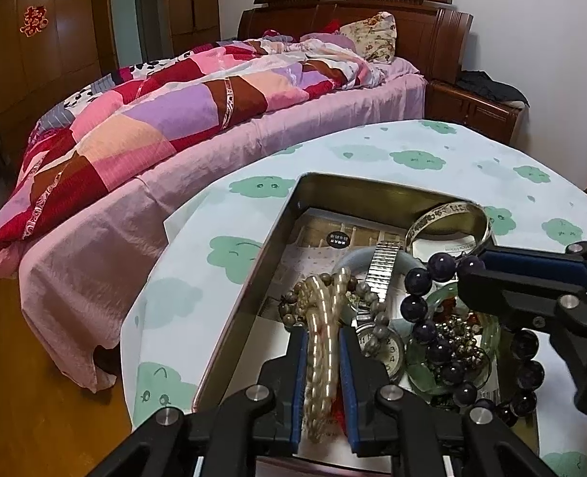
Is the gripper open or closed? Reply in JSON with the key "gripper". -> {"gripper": "closed"}
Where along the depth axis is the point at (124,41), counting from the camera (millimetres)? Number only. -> 2605
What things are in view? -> A bed with a colorful blanket and pillows, a table with a patterned cover, and an open box holding beads, a watch and other jewelry, with black gripper parts in front.
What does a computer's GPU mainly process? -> Graphics and parallel computations
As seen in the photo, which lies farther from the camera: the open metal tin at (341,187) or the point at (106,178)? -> point at (106,178)
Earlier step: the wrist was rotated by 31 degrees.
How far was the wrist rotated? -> 31 degrees
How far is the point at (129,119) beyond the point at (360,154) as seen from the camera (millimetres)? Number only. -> 328
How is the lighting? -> Soft indoor light, fairly even
